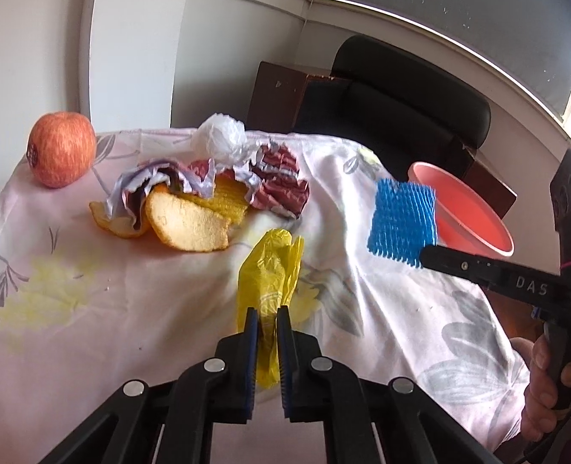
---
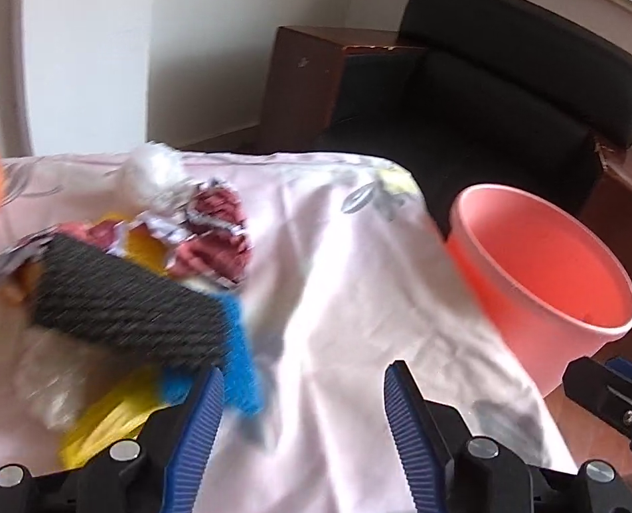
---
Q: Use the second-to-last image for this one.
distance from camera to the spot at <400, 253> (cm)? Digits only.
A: 18.2
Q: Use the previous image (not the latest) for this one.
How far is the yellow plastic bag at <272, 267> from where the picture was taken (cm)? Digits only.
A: 14.5
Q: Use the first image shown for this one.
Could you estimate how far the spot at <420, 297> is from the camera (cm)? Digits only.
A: 21.6
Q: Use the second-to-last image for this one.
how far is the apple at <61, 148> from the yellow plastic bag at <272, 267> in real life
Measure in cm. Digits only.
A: 22.1
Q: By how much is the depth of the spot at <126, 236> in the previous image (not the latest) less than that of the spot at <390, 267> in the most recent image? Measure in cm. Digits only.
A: 15.9
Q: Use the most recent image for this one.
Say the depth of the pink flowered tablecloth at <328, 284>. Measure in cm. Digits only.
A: 30.1
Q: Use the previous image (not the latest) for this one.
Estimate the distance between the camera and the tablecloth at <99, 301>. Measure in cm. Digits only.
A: 13.3
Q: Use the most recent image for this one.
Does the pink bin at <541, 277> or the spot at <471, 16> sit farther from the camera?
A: spot at <471, 16>
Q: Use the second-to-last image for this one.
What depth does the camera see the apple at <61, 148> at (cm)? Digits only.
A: 16.5
